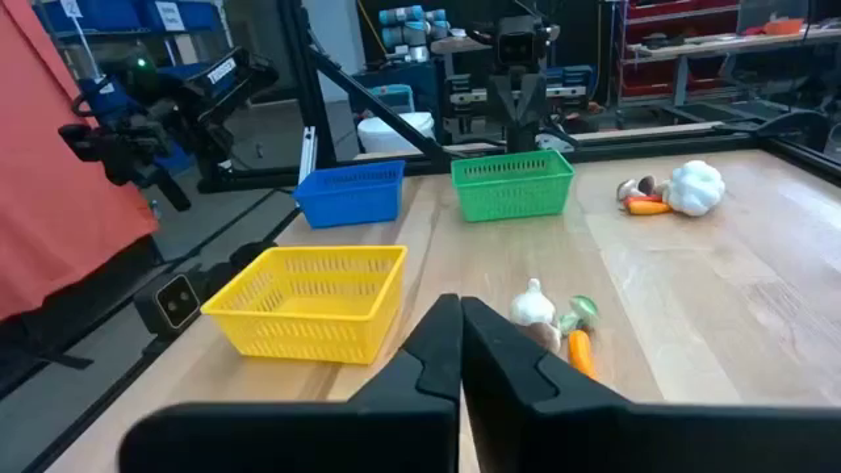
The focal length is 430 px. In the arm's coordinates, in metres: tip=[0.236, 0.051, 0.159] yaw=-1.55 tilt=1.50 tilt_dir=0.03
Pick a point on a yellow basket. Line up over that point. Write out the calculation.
Yellow basket: pixel (302, 326)
Spot straight below the gripper: below the image
Offset right in the image ~ -0.124 m
Offset up in the image ~ 0.180 m
Image right, in the arm's axes = (cos(yaw), sin(yaw)) = (cos(-1.55), sin(-1.55)) = (0.021, -1.000)
Image up, in the arm's axes = (-sin(yaw), cos(yaw)) = (1.000, 0.021)
Move = offset right * image right + offset up * image up = -0.124 * (0.021, -1.000) + 0.180 * (1.000, 0.021) = (0.177, 0.128) m
Goal = tip + move = (0.236, 0.051) + (0.177, 0.128) = (0.413, 0.179) m
Distance to move = sqrt(0.177**2 + 0.128**2) = 0.218 m
Lined up to begin with (within 0.02 m)? 0.218 >= 0.02, so no
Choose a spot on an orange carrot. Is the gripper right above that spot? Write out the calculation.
Orange carrot: pixel (580, 339)
Spot straight below the gripper: below the image
Offset right in the image ~ 0.084 m
Offset up in the image ~ 0.167 m
Image right, in the arm's axes = (cos(yaw), sin(yaw)) = (cos(-1.55), sin(-1.55)) = (0.021, -1.000)
Image up, in the arm's axes = (-sin(yaw), cos(yaw)) = (1.000, 0.021)
Move = offset right * image right + offset up * image up = 0.084 * (0.021, -1.000) + 0.167 * (1.000, 0.021) = (0.169, -0.080) m
Goal = tip + move = (0.236, 0.051) + (0.169, -0.080) = (0.405, -0.029) m
Distance to move = sqrt(0.169**2 + (-0.080)**2) = 0.187 m
Lined up (within 0.02 m)? 0.187 >= 0.02, so no
